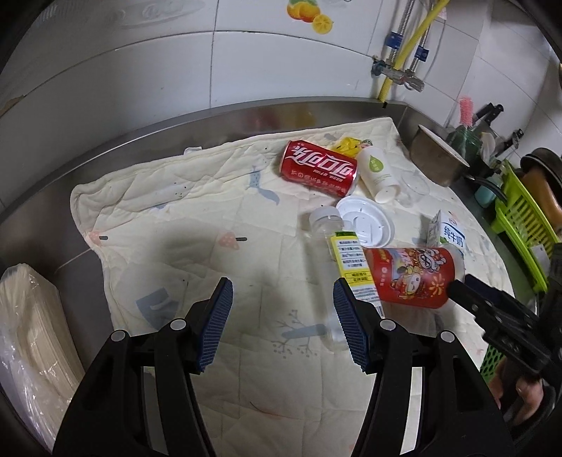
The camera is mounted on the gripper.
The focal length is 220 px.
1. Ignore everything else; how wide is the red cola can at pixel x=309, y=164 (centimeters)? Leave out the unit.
6
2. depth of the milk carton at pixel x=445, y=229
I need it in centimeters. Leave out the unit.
28
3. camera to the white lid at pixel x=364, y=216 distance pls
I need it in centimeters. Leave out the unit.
32
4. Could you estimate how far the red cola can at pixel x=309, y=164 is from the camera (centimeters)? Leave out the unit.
29
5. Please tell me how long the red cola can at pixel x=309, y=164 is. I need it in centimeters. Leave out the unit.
11
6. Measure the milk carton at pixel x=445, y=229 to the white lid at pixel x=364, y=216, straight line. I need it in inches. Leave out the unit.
6
